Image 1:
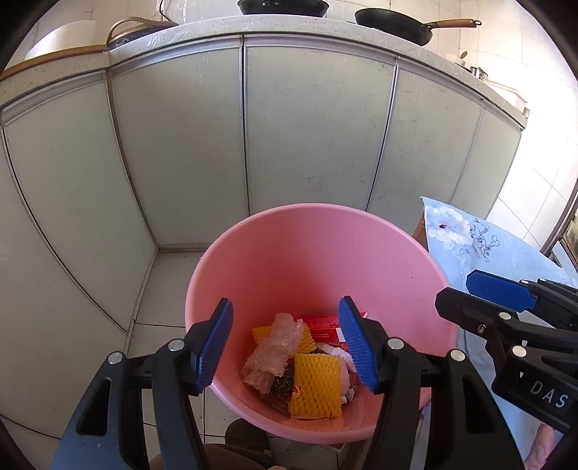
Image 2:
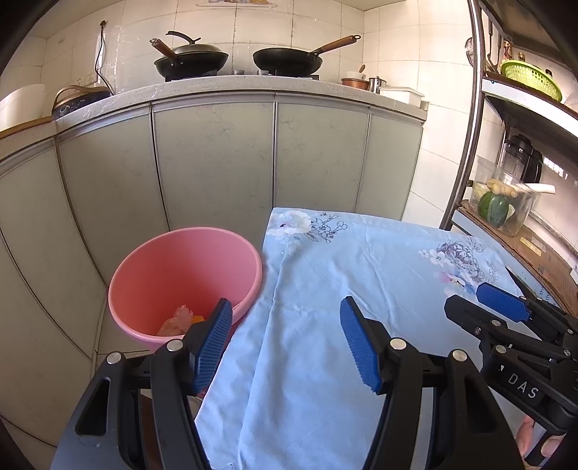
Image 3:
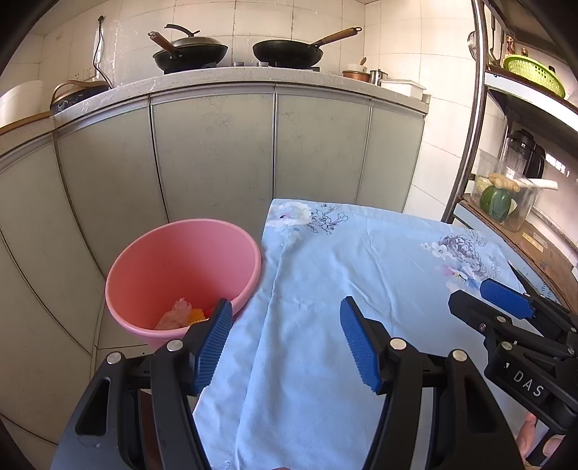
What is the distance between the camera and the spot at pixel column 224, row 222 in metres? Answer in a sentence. Relative to the camera, the spot at pixel column 224, row 222 sits at a depth of 0.342 m.
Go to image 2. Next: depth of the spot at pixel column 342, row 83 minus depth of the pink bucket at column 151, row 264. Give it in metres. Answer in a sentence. The additional distance from the camera to the spot at pixel column 342, row 83, beyond the pink bucket at column 151, row 264, is 0.734 m.
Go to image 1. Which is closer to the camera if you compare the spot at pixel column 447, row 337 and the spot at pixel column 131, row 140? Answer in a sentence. Looking at the spot at pixel column 447, row 337 and the spot at pixel column 131, row 140, the camera sits closer to the spot at pixel column 447, row 337.
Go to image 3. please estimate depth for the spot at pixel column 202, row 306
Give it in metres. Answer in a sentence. The spot at pixel column 202, row 306 is at a depth of 0.424 m.
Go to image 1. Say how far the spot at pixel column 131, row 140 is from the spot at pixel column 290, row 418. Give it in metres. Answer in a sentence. The vector from the spot at pixel column 131, row 140 to the spot at pixel column 290, row 418 has a length of 0.721 m.
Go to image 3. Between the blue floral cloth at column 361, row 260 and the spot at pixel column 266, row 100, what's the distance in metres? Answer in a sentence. Measured point to point, the blue floral cloth at column 361, row 260 and the spot at pixel column 266, row 100 are 0.581 m apart.
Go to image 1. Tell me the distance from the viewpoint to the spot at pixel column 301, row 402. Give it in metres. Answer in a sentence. Measured from the camera, the spot at pixel column 301, row 402 is 0.204 m away.
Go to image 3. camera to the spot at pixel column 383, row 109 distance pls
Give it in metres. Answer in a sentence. Looking through the camera, the spot at pixel column 383, row 109 is about 0.735 m away.
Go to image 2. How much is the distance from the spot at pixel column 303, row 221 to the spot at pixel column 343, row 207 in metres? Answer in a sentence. As the crow flies, the spot at pixel column 303, row 221 to the spot at pixel column 343, row 207 is 0.625 m.
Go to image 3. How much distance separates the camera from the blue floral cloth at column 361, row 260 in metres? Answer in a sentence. From the lens, the blue floral cloth at column 361, row 260 is about 0.311 m away.
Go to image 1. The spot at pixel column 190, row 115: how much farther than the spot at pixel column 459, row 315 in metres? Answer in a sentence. The front-to-back separation from the spot at pixel column 459, row 315 back to the spot at pixel column 190, row 115 is 0.370 m.
